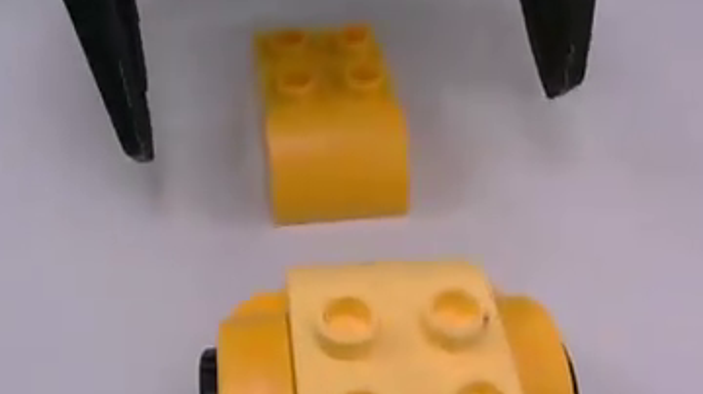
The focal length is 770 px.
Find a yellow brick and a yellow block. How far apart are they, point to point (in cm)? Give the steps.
Yellow brick: pixel (407, 375), depth ≈ 11.0 cm
Yellow block: pixel (336, 137), depth ≈ 17.3 cm
Difference in the image plane ≈ 4.7 cm
Depth difference = 17.3 − 11.0 = 6.3 cm
Straight-line distance = √(difference in the image plane² + depth difference²) = √(4.7² + 6.3²) = 7.9 cm
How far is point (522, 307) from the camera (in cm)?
12.8
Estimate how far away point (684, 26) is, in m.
0.243
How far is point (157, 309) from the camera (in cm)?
16.4
